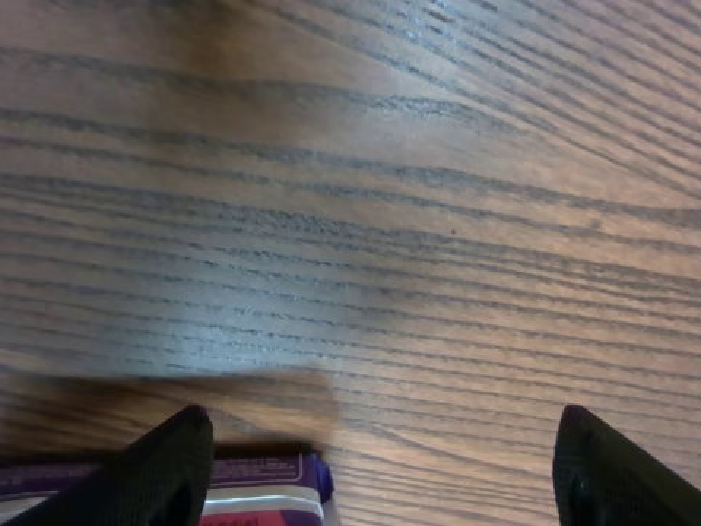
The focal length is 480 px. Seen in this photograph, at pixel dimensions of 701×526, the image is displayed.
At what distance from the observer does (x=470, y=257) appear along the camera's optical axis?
6.12 inches

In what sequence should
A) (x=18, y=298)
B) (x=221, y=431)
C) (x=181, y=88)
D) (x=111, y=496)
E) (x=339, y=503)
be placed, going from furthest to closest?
(x=339, y=503) → (x=221, y=431) → (x=18, y=298) → (x=181, y=88) → (x=111, y=496)

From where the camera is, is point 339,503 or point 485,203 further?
point 339,503

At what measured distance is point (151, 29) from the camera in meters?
0.119

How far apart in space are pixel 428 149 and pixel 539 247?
0.052 m

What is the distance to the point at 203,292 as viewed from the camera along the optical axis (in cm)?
15.1

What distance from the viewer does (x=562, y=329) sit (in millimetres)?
172

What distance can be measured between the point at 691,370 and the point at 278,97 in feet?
0.635

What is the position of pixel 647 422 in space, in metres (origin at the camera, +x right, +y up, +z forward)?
(0.130, -0.070, 0.199)

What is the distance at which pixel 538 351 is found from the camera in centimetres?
17.5

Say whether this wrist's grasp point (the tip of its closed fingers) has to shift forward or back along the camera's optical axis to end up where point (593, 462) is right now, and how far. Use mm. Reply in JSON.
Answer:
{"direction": "back", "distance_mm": 17}

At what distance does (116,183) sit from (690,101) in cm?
17.2

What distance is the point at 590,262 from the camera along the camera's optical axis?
0.527 ft

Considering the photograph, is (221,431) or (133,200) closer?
(133,200)

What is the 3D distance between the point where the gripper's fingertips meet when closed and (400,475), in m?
0.116

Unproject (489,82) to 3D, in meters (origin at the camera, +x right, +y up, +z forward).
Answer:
(0.040, 0.051, 0.132)

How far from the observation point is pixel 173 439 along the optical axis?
83 millimetres

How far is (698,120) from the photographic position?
143 mm

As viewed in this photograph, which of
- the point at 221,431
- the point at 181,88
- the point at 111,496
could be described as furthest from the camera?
the point at 221,431

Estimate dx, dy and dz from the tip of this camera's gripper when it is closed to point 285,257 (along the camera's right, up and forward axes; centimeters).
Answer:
(-2.4, 3.6, 5.4)

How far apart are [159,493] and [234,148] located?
8.9 centimetres

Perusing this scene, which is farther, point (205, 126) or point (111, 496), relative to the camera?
point (205, 126)

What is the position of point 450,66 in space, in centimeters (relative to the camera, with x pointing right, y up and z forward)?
(2.8, 5.4, 12.9)

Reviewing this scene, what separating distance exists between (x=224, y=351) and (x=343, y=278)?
0.048 m

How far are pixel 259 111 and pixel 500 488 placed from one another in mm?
185

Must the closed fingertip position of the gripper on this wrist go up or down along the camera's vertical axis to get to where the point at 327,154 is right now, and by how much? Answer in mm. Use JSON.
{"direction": "up", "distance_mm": 65}

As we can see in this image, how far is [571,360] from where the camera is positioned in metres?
0.179
